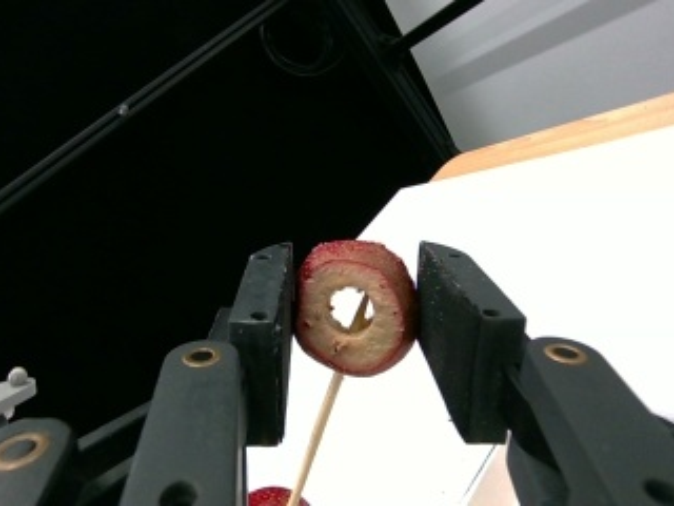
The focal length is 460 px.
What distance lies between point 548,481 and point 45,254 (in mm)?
1274

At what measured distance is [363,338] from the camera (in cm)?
9.5

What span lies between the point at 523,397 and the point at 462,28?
1832mm

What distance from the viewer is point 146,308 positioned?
123.1 cm

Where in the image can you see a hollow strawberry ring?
(357, 308)

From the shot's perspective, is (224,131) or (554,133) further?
(224,131)

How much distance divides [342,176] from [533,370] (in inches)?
61.22

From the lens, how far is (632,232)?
0.908ft

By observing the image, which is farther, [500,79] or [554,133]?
[500,79]

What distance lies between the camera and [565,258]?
0.975 feet

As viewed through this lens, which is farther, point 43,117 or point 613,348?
point 43,117

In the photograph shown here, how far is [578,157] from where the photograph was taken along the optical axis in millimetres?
388

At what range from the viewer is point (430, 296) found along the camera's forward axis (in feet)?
0.310

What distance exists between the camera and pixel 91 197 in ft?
3.784

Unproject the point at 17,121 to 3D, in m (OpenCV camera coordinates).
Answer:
(-0.764, -0.315, 1.054)

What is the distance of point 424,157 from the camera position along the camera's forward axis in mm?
1679

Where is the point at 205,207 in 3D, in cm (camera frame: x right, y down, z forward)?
(-38.8, -13.3, 132.9)

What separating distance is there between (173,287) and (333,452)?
1.087 metres
